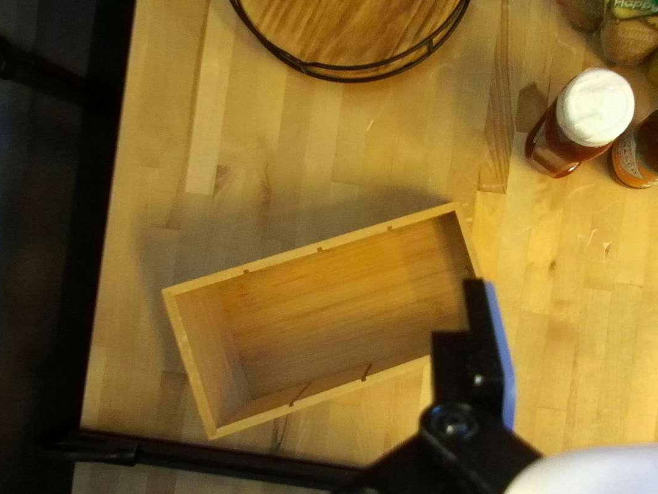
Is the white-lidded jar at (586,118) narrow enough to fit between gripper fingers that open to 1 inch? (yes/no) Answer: no
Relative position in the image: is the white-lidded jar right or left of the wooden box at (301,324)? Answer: right
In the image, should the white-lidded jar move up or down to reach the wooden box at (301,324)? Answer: down
